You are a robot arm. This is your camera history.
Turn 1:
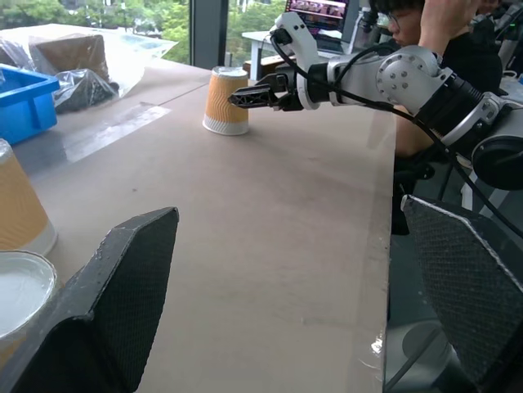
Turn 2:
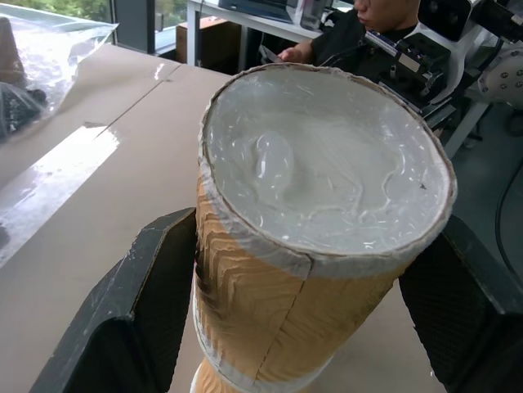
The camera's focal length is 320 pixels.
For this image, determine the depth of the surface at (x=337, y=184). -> 68 mm
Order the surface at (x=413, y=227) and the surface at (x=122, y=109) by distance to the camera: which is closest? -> the surface at (x=413, y=227)
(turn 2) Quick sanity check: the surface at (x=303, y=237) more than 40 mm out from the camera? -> yes
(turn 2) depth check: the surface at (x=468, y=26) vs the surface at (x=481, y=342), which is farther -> the surface at (x=468, y=26)
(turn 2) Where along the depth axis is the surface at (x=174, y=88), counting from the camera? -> 527 mm
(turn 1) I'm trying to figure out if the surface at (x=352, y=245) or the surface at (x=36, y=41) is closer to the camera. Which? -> the surface at (x=352, y=245)
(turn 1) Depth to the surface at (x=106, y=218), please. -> 300 mm
